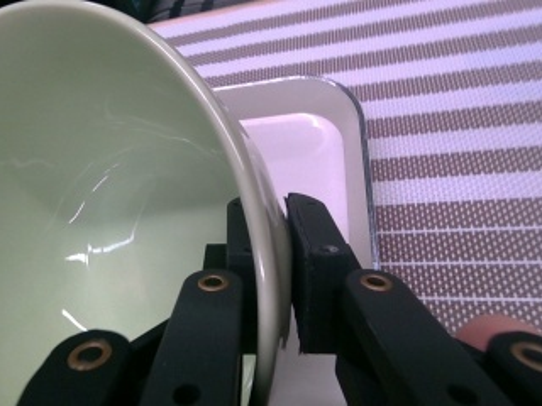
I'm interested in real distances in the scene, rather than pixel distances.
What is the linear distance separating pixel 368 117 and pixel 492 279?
0.09m

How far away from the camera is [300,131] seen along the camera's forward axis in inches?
7.00

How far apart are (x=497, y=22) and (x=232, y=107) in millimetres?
136

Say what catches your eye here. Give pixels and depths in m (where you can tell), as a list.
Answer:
- green bowl (55, 212)
- white tray (317, 144): 0.172 m
- striped mat (478, 127): 0.162 m

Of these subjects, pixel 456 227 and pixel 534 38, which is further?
pixel 534 38

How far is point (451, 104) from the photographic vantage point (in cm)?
17.1

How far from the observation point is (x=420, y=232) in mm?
146

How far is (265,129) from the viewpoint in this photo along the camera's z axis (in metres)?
0.18

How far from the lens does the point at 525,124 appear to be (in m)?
0.16

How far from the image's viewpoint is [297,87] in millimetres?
174

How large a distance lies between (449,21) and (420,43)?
2.0cm

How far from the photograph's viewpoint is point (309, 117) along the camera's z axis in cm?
17.9

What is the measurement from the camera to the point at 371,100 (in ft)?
0.59

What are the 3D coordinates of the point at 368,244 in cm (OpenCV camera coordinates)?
(3.4, 1.4, 13.1)

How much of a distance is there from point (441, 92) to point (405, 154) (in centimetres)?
3.8

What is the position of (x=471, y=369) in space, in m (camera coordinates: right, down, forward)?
(0.027, 0.023, 0.052)

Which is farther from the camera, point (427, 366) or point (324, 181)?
point (324, 181)
